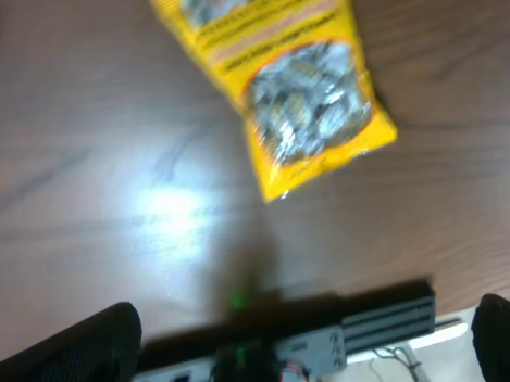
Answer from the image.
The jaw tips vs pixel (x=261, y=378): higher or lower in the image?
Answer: higher
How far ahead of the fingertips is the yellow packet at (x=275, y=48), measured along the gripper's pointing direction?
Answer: 16.0 centimetres
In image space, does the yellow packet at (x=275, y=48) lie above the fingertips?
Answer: yes
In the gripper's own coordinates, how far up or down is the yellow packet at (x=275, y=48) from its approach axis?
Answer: 6.3 centimetres up
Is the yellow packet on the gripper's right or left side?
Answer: left
